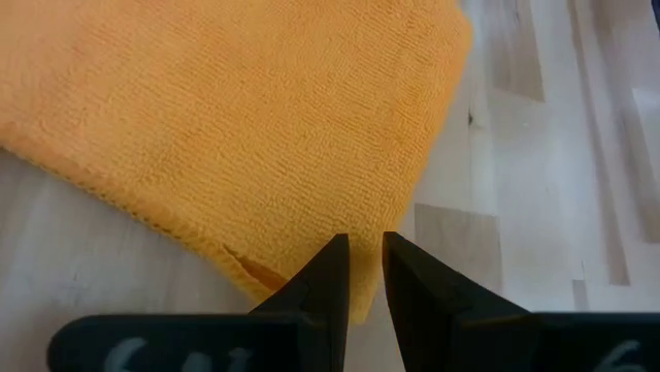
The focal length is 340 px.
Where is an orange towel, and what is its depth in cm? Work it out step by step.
Pixel: (239, 114)
Edge pixels: (31, 160), (425, 160)
Size in the image = 425 − 31 = 394 px
Real size ≈ 13.5 cm
Distance from the camera = focal length × real size ÷ size in the image = 340 × 13.5 ÷ 394 = 11.6 cm
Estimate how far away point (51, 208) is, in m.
0.100
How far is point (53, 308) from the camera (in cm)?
9.4
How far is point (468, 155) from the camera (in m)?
0.166
